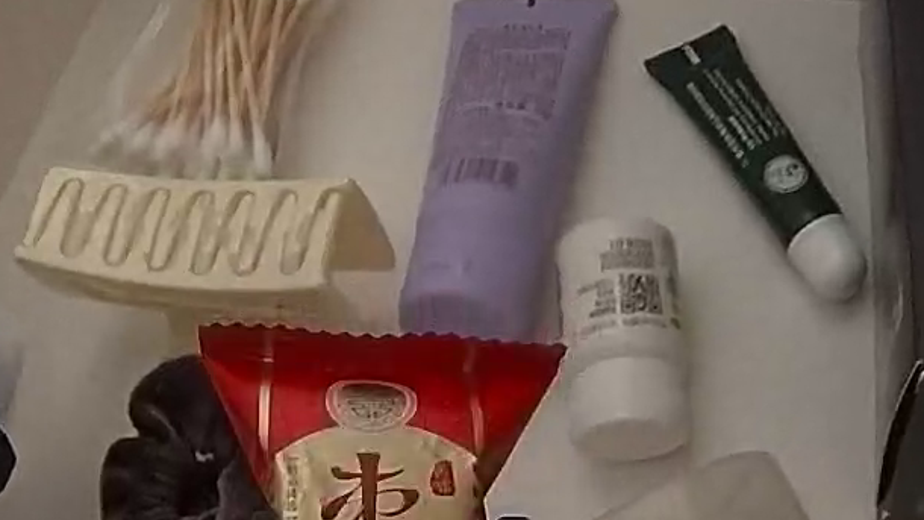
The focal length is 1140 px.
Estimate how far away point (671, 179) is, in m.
0.278
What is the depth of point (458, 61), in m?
0.302
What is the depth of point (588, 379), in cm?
23.6
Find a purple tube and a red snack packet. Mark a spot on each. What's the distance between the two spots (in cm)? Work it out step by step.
Purple tube: at (523, 59), depth ≈ 29.0 cm
Red snack packet: at (379, 443), depth ≈ 13.8 cm
Offset across the image ≈ 8.4 cm
Depth offset = 29.0 - 13.8 = 15.2 cm
Total distance = sqrt(offset across the image^2 + depth offset^2) = sqrt(8.4^2 + 15.2^2) = 17.4 cm
